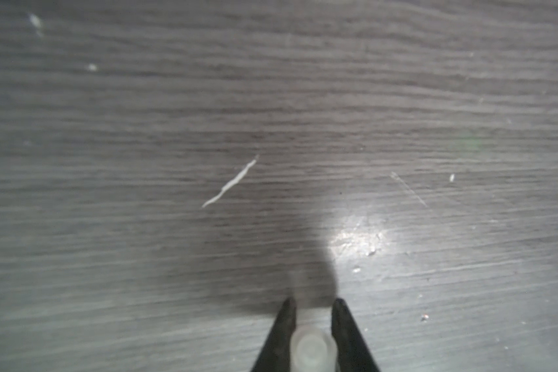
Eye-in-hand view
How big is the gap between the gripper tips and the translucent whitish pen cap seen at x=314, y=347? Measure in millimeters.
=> 18 millimeters
